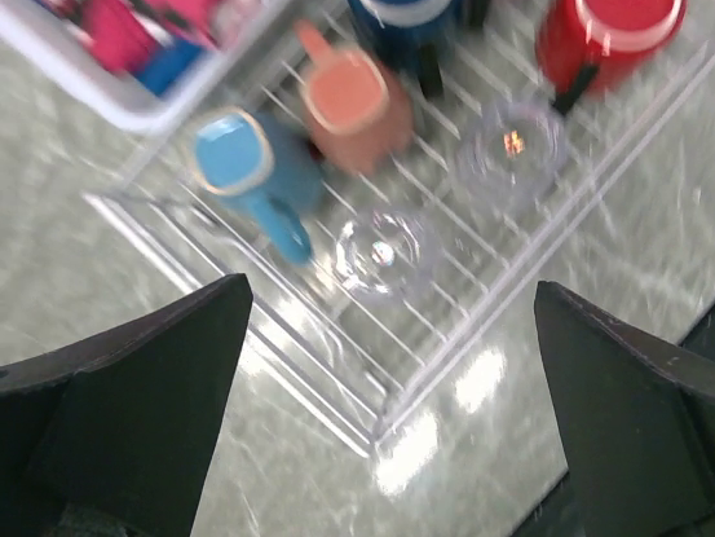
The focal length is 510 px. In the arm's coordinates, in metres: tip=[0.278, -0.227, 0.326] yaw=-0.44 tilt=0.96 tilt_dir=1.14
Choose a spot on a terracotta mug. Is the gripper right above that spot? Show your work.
Terracotta mug: pixel (357, 104)
Spot straight below the gripper: (416, 276)
Gap right in the image ≈ -0.033 m
Gap up in the image ≈ 0.108 m
Image right, in the arm's axes = (cos(yaw), sin(yaw)) = (cos(-0.44), sin(-0.44)) = (0.905, -0.426)
Image up, in the arm's axes = (-sin(yaw), cos(yaw)) = (0.426, 0.905)
Move = gap right × image right + gap up × image up = -0.033 × (0.905, -0.426) + 0.108 × (0.426, 0.905) = (0.016, 0.112) m
Goal = tip + move = (0.278, -0.227) + (0.016, 0.112) = (0.294, -0.115) m
Length of the move = √(0.016² + 0.112²) = 0.113 m
Lined up (within 0.02 m)? 0.113 ≥ 0.02, so no
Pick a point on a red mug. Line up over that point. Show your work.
Red mug: pixel (618, 9)
Spot straight below the gripper: (416, 276)
Gap right in the image ≈ 0.136 m
Gap up in the image ≈ 0.177 m
Image right, in the arm's axes = (cos(yaw), sin(yaw)) = (cos(-0.44), sin(-0.44)) = (0.905, -0.426)
Image up, in the arm's axes = (-sin(yaw), cos(yaw)) = (0.426, 0.905)
Move = gap right × image right + gap up × image up = 0.136 × (0.905, -0.426) + 0.177 × (0.426, 0.905) = (0.198, 0.102) m
Goal = tip + move = (0.278, -0.227) + (0.198, 0.102) = (0.476, -0.125) m
Length of the move = √(0.198² + 0.102²) = 0.223 m
Lined up before moving (within 0.02 m)? 0.223 ≥ 0.02, so no
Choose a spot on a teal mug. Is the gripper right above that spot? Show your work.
Teal mug: pixel (254, 164)
Spot straight below the gripper: (416, 276)
Gap right in the image ≈ -0.098 m
Gap up in the image ≈ 0.070 m
Image right, in the arm's axes = (cos(yaw), sin(yaw)) = (cos(-0.44), sin(-0.44)) = (0.905, -0.426)
Image up, in the arm's axes = (-sin(yaw), cos(yaw)) = (0.426, 0.905)
Move = gap right × image right + gap up × image up = -0.098 × (0.905, -0.426) + 0.070 × (0.426, 0.905) = (-0.059, 0.105) m
Goal = tip + move = (0.278, -0.227) + (-0.059, 0.105) = (0.219, -0.122) m
Length of the move = √((-0.059)² + 0.105²) = 0.120 m
Lined up (within 0.02 m)? 0.120 ≥ 0.02, so no
